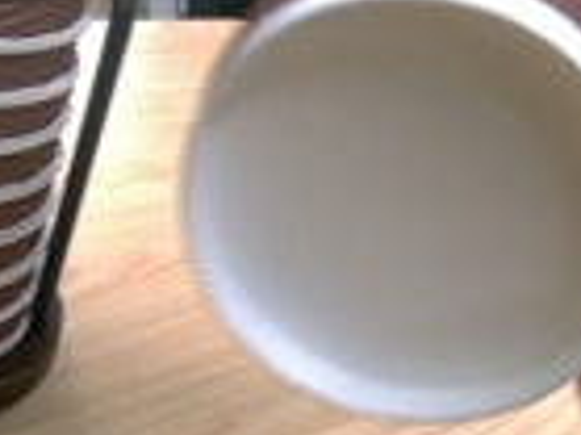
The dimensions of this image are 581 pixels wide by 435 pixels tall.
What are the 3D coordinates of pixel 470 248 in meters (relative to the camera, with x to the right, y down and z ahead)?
(0.023, 0.004, 0.118)

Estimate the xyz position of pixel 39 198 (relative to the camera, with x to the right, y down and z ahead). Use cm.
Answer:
(-7.1, -0.5, 25.6)

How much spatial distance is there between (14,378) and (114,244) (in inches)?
4.31

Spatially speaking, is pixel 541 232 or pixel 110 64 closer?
pixel 541 232

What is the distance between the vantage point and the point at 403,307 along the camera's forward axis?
0.122m

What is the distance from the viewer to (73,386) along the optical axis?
28.5 cm

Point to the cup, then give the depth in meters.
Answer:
(424, 198), 0.116 meters

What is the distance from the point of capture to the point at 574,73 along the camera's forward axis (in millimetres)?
106

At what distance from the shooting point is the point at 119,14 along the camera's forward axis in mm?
253

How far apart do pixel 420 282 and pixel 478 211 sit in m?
0.012

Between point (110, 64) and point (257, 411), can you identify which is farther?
point (257, 411)

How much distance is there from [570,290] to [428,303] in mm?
18

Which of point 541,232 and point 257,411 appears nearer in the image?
point 541,232

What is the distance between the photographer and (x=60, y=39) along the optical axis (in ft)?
0.767

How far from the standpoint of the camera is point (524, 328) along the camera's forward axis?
0.121 metres

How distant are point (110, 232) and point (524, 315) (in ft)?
0.914

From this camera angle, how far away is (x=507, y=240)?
117 mm

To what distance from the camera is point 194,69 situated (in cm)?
58.2
